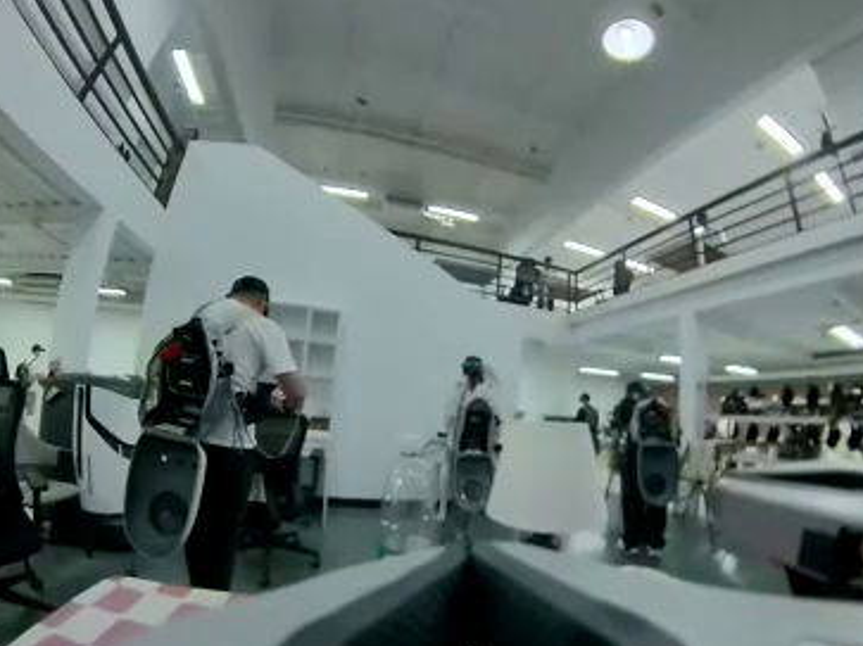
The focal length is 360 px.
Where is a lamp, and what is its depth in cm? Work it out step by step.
Position in the image: (545, 490)
Edges: (546, 421), (546, 533)
Size in pixels = 533 - 421 = 112 px
Actual size ~ 17.1 cm
Depth = focal length * actual size / size in pixels = 360 * 17.1 / 112 = 55.0 cm
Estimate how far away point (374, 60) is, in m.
3.714
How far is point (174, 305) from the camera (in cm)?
256.6
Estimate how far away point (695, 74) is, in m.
2.821
